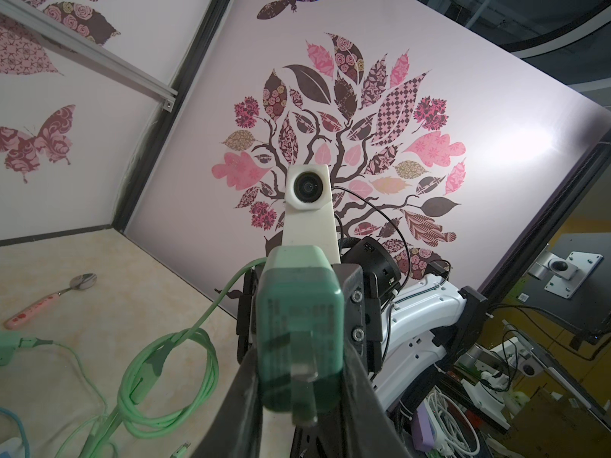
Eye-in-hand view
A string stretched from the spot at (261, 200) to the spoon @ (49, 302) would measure 52.5 centimeters.
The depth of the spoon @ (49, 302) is 46.3 centimeters.
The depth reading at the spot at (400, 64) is 70.6 centimeters.
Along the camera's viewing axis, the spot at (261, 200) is 80.3 centimeters out.
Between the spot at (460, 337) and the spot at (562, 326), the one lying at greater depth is the spot at (562, 326).
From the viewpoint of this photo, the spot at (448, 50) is 68.5 centimeters away.
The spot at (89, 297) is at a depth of 53.2 centimeters.
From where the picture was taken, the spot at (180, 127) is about 80.1 centimeters away.
